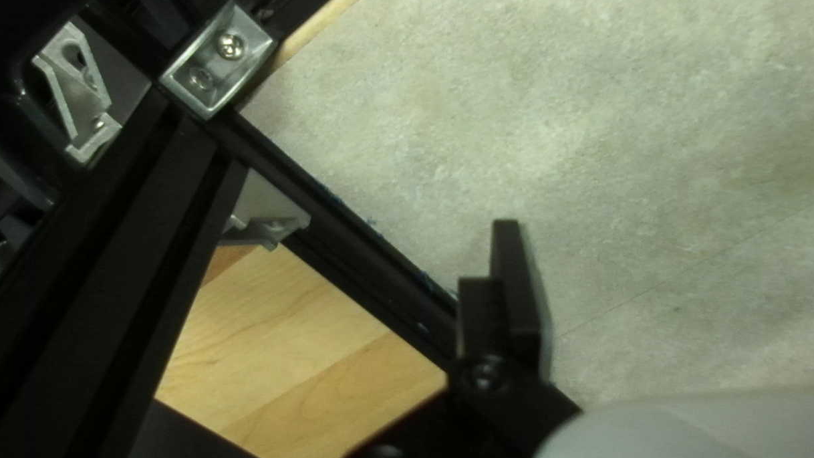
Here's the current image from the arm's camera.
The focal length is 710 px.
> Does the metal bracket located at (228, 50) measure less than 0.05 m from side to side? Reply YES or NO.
YES
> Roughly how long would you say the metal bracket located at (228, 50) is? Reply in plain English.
Tip to tip, the metal bracket located at (228, 50) measures about 0.034 m.
